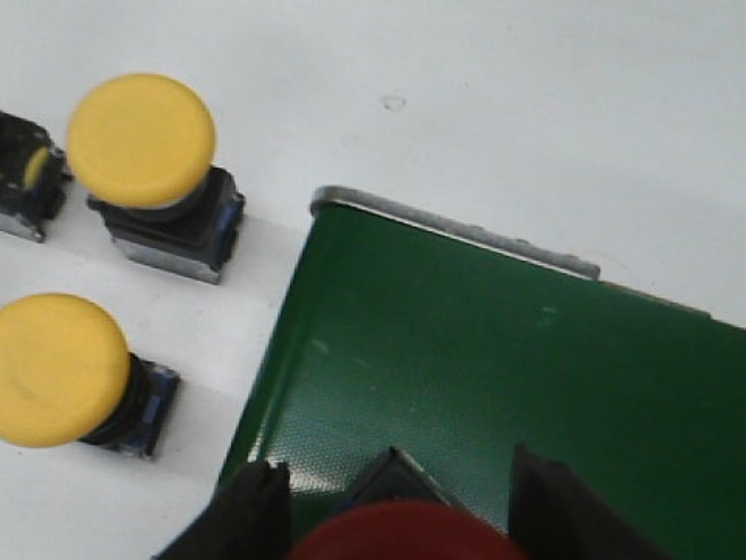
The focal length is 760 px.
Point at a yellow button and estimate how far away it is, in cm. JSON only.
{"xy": [45, 365], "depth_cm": 18.3}
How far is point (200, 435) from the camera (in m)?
0.255
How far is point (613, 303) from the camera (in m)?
0.205
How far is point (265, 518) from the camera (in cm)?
10.6
